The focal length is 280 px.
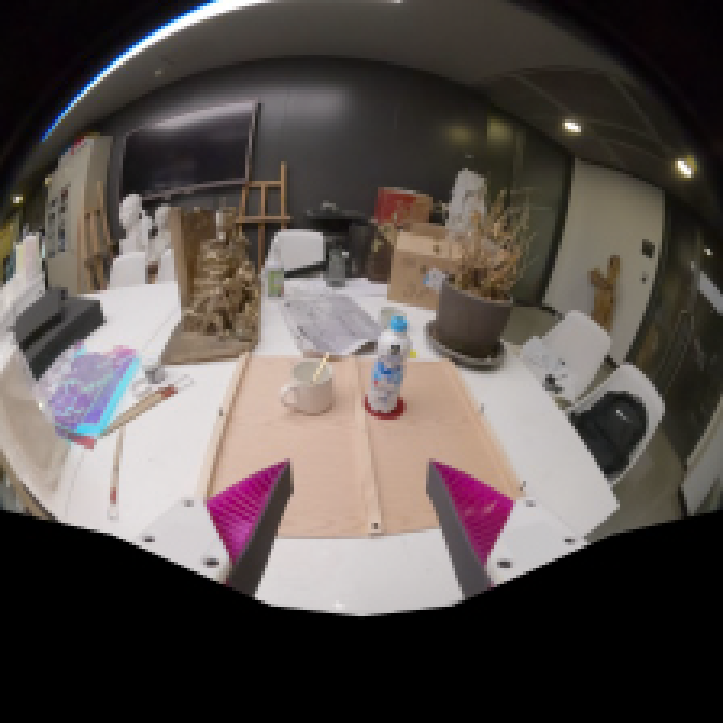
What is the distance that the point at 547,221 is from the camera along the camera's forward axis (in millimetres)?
2870

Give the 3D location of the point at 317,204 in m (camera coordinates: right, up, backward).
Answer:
(-0.410, 1.398, -2.251)

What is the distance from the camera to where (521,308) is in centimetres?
354.1

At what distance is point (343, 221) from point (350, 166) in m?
0.542

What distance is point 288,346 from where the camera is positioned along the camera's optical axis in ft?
2.489

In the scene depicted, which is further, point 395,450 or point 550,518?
point 395,450

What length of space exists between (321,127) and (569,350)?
2.586 meters

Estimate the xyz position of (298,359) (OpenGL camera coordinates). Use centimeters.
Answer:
(-16.6, 0.0, -71.0)

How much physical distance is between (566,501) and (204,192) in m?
3.004

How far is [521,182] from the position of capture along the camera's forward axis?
2.521 meters

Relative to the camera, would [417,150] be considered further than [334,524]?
Yes

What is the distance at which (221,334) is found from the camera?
0.673m

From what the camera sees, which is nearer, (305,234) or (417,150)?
(305,234)

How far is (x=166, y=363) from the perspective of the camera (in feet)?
1.991

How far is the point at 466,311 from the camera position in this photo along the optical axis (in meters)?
0.711

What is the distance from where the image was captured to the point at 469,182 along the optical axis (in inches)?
77.02

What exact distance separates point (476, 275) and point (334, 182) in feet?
6.727

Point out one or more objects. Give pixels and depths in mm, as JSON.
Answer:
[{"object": "wooden model structure", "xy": [217, 285], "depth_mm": 710}, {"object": "tan rectangular placemat", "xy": [298, 453], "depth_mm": 476}, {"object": "red-and-blue label", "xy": [388, 369], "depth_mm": 516}, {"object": "white oval table", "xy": [550, 453], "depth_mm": 520}, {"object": "saucer", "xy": [385, 411], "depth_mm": 575}]
